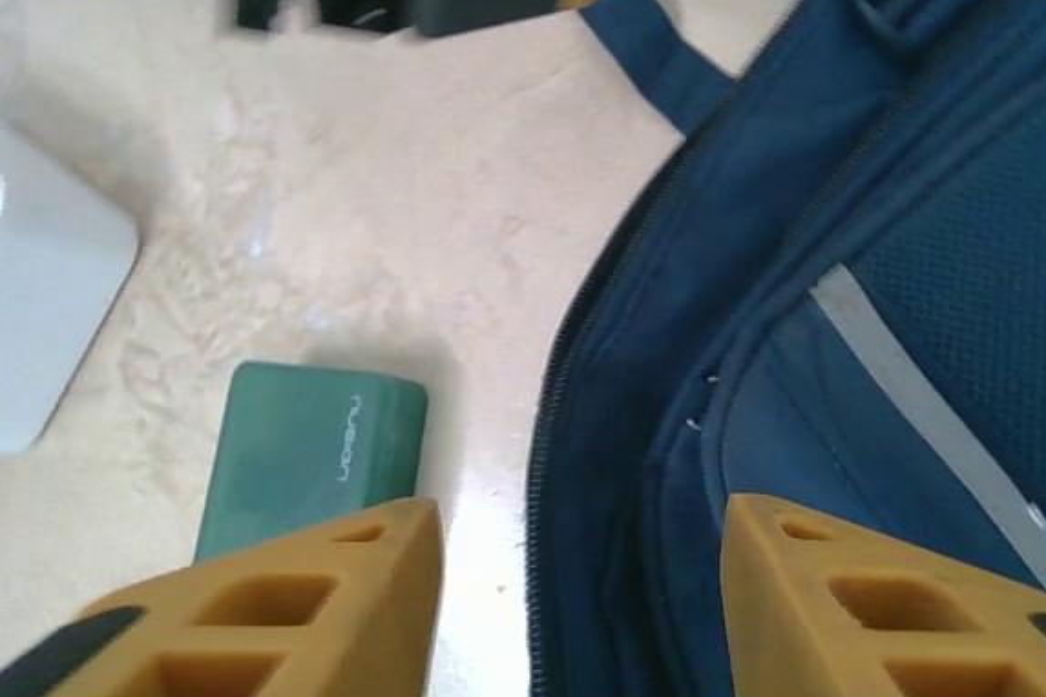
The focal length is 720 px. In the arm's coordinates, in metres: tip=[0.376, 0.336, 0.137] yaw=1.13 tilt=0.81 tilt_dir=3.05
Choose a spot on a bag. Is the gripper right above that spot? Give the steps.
Bag: at (878, 307)
Spot straight below the gripper: (736, 503)
Gap right in the picture ≈ 0.041 m
Gap up in the picture ≈ 0.040 m
Picture right, in the arm's axes = (cos(yaw), sin(yaw)) = (cos(1.13), sin(1.13)) = (0.427, 0.904)
Picture up, in the arm's axes = (-sin(yaw), cos(yaw)) = (-0.904, 0.427)
Move = gap right × picture right + gap up × picture up = 0.041 × (0.427, 0.904) + 0.040 × (-0.904, 0.427) = (-0.019, 0.054) m
Target = tip + move = (0.376, 0.336) + (-0.019, 0.054) = (0.357, 0.390) m
Distance to move = √((-0.019)² + 0.054²) = 0.057 m
Lined up (within 0.02 m)? 0.057 ≥ 0.02, so no
